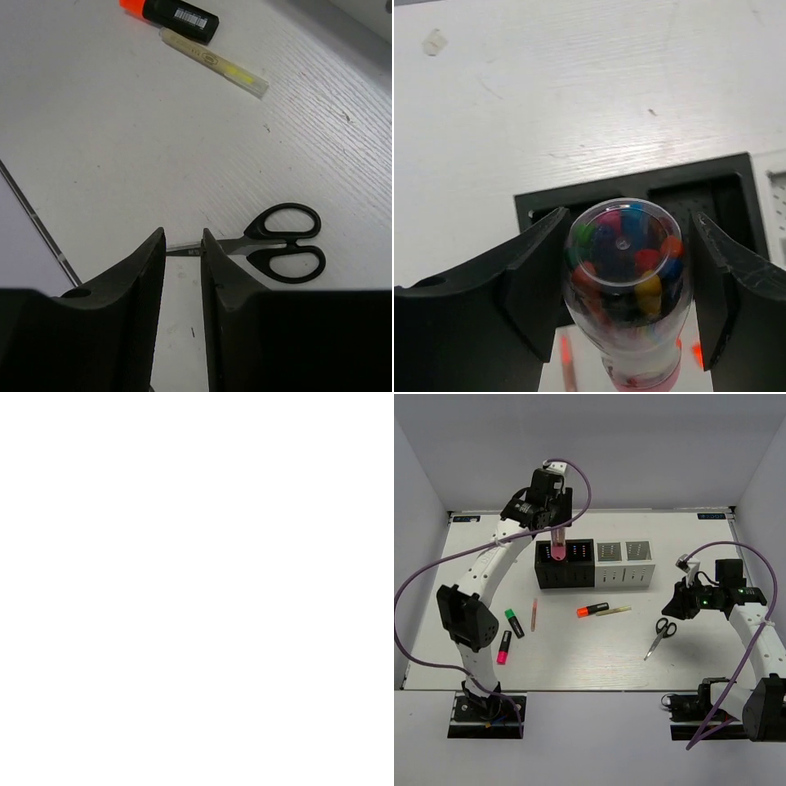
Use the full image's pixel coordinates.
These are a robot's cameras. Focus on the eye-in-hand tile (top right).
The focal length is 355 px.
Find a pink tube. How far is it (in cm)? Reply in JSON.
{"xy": [623, 293], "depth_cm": 11.4}
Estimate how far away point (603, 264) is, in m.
0.119
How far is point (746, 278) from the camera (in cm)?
7.8
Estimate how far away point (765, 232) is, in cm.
27.5
